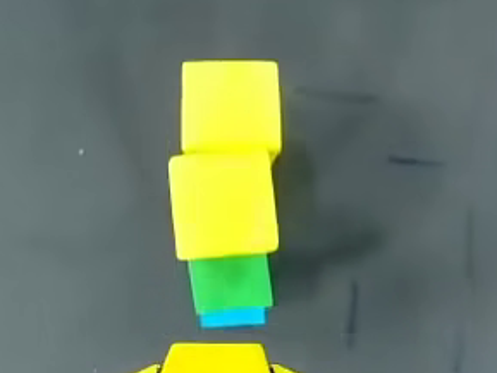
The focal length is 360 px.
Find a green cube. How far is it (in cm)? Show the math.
Pixel: (226, 284)
Edge pixels: (192, 287), (269, 279)
Span in the image = √((269 - 192)² + (287 - 279)²) = 77 px
Physical span ≈ 2.9 cm
Depth = focal length × physical span / span in the image = 360 × 2.9 / 77 = 13.6 cm
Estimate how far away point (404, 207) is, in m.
0.194
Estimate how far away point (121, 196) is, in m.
0.197
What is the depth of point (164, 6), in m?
0.194
